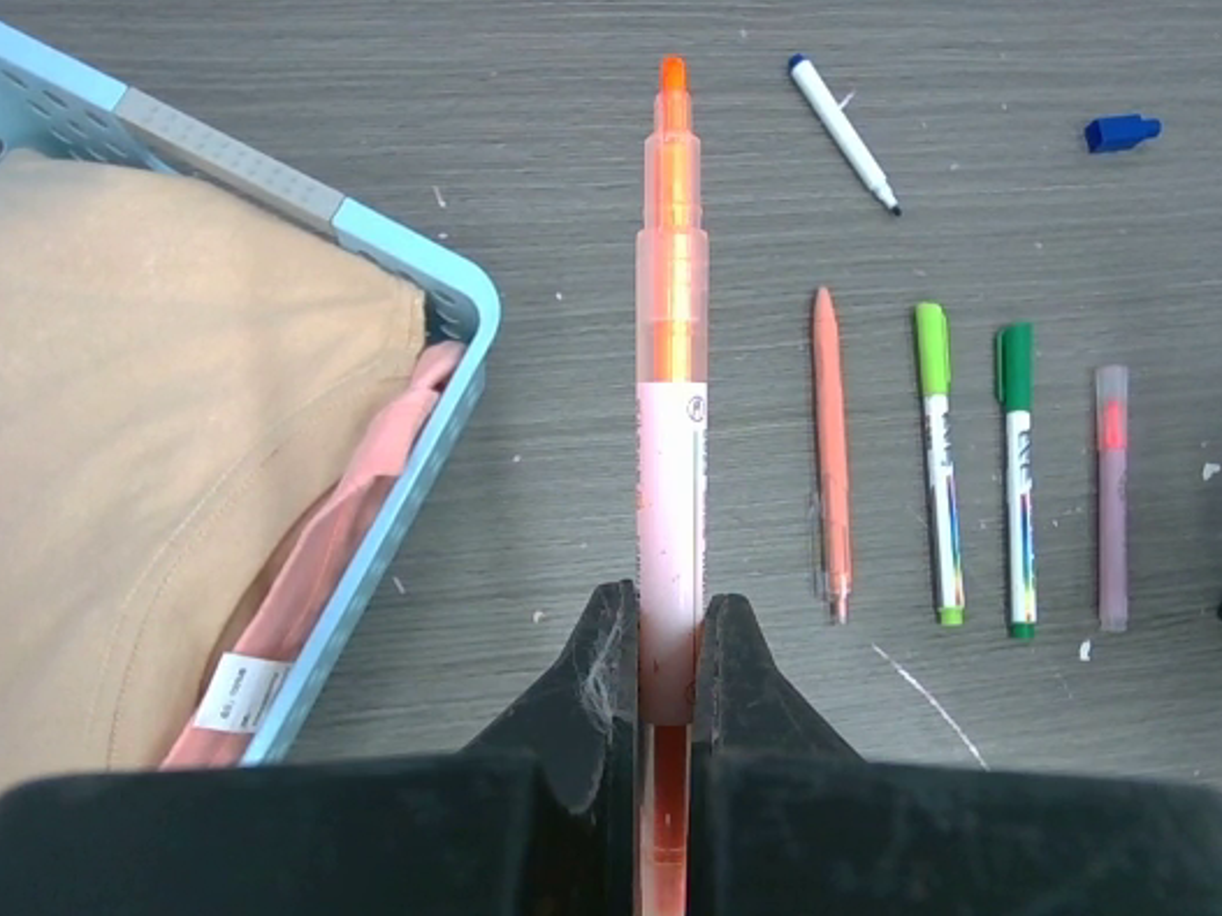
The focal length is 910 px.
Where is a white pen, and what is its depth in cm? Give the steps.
Location: (803, 70)
Edges: (794, 58), (898, 215)
Span in the image = √((898 - 794)² + (215 - 58)²) = 188 px
True span ≈ 8.6 cm
Depth = focal length · true span / span in the image = 910 · 8.6 / 188 = 41.6 cm
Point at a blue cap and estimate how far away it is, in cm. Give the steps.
Location: (1114, 133)
Edges: (1086, 136), (1159, 130)
Span in the image = √((1159 - 1086)² + (136 - 130)²) = 73 px
True span ≈ 3.5 cm
Depth = focal length · true span / span in the image = 910 · 3.5 / 73 = 43.6 cm
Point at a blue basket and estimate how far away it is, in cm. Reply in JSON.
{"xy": [5, 93], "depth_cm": 31.1}
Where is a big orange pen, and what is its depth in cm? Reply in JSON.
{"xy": [668, 244], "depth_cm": 12.1}
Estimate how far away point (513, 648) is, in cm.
36.7
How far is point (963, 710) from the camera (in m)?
0.386
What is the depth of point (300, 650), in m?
0.286
